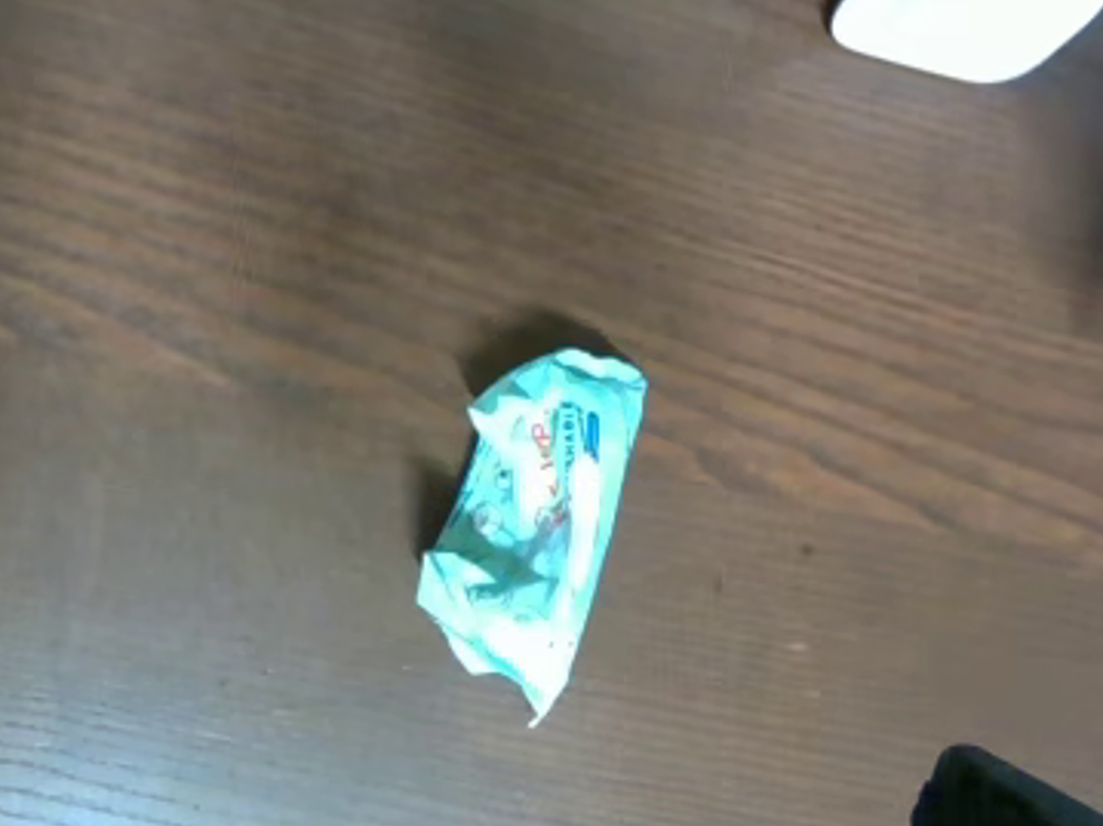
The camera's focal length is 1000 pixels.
**Compared to 10 cm, is the teal packet at (x=539, y=523) wider? Reply YES or NO.**
NO

**What length does the teal packet at (x=539, y=523) have? [cm] A rough figure will do.**
11

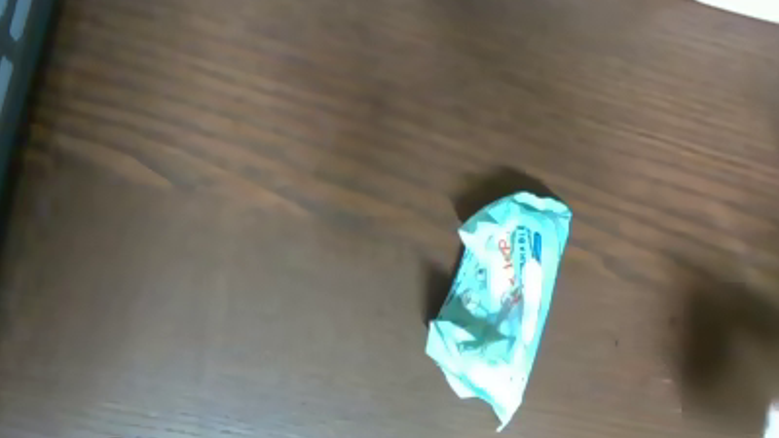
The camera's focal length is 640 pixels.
**Compared to 10 cm, is the crumpled teal packet at (x=495, y=294) wider? Reply YES or NO.**
NO

**What length does the crumpled teal packet at (x=495, y=294) have? [cm] A rough figure will do.**
11

